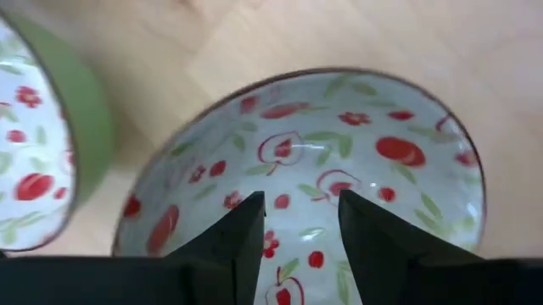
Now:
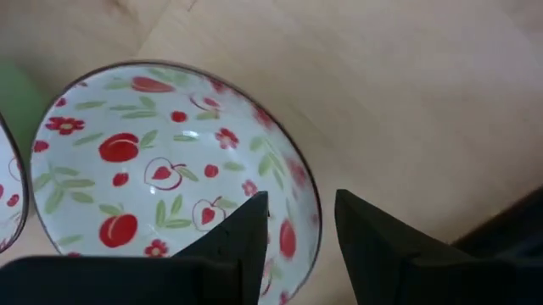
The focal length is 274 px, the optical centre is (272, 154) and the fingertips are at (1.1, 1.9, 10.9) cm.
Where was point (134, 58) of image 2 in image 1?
[194, 56]
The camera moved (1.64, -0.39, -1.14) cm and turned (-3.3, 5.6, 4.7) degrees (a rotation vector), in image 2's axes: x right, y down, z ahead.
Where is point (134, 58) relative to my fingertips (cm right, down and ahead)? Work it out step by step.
Match in image 1: (194, 56)
Lens distortion: small
With the camera's turn undone = (194, 56) rotated by (3.3, -5.6, -4.7) degrees = (153, 42)
Disparity in x = 153 - 134 = 19 px
Pixels from centre = 153 - 272 = -119 px
Depth = (focal length × move right - pixels from centre × move ahead) / disparity = (274 × 1.64 - (-119) × (-1.14)) / 19 = (449.36 - 135.66) / 19 = 313.7 / 19 = 16.5 cm
Right of the camera = (x - centre x) × depth / focal length = (134 - 272) × 16.5 / 274 = -8.3 cm
Down from the camera = (y - centre y) × depth / focal length = (58 - 154) × 16.5 / 274 = -5.8 cm
From the fingertips = (right, down, depth) - fingertips = (-8.3, -5.8, 16.5) - (1.1, 1.9, 10.9) = (-9.4, -7.7, 5.6) cm
Would the fingertips close on that exact spot? no
